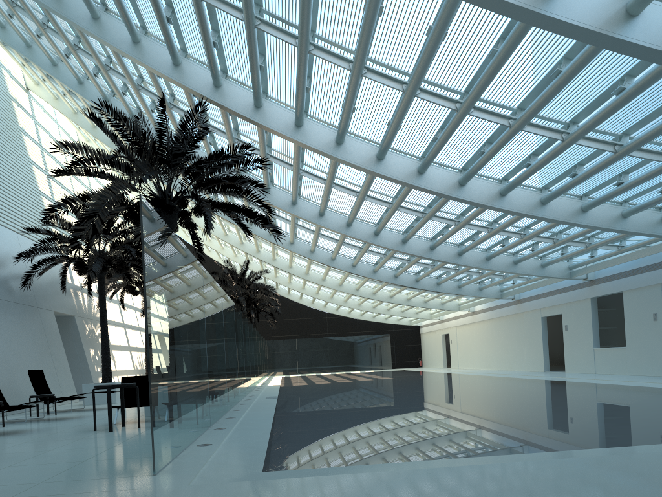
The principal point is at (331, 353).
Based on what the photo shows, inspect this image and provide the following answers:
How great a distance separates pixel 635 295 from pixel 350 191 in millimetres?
9157

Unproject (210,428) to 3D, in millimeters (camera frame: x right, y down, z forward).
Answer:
(-1920, 1197, 8977)

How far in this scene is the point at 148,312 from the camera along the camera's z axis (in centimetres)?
535

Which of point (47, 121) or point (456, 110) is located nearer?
point (456, 110)

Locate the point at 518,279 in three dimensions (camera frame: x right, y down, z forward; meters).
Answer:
(7.35, -2.91, 22.13)

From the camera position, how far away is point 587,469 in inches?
178

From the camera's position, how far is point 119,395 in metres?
17.7

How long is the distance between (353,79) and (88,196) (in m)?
6.51

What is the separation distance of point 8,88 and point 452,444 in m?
23.0

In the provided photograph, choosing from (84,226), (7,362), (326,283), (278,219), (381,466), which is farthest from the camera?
(326,283)

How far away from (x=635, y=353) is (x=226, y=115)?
44.3 feet

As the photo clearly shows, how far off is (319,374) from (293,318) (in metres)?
5.21

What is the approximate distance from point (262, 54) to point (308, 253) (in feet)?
45.1

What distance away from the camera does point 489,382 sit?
18.4 m

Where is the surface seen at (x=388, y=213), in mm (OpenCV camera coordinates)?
(1639, -3951, 15968)

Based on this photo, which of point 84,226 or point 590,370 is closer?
point 84,226

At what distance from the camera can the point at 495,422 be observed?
811 cm

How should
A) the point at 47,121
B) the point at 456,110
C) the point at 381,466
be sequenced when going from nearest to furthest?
1. the point at 381,466
2. the point at 456,110
3. the point at 47,121

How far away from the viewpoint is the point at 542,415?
8.66 meters

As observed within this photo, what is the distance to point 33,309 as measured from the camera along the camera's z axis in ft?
59.1

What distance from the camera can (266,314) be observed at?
3943 centimetres

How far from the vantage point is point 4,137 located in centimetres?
1965

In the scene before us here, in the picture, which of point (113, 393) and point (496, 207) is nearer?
point (496, 207)
